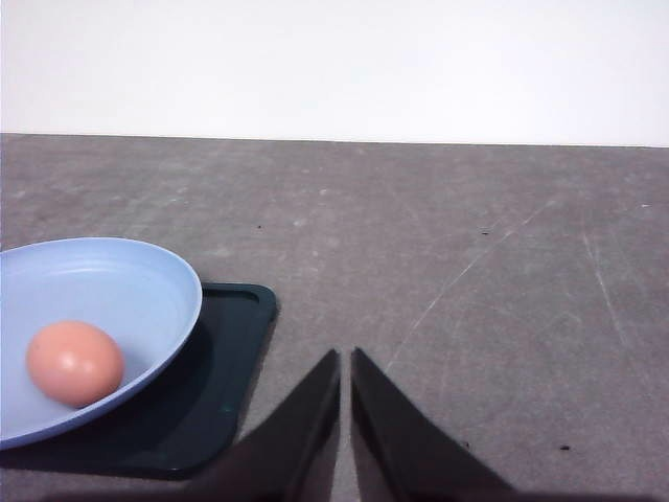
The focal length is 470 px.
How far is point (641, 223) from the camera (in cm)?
49.6
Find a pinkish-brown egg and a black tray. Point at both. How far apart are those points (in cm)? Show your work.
Pinkish-brown egg: at (73, 358), depth ≈ 25.9 cm
Black tray: at (175, 426), depth ≈ 26.6 cm
Difference in the image plane ≈ 6.6 cm
Depth difference = 26.6 - 25.9 = 0.7 cm
Distance = sqrt(difference in the image plane^2 + depth difference^2) = sqrt(6.6^2 + 0.7^2) = 6.6 cm
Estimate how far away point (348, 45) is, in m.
0.667
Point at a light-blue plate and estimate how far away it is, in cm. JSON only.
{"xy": [131, 288], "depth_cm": 36.5}
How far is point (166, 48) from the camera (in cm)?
68.5
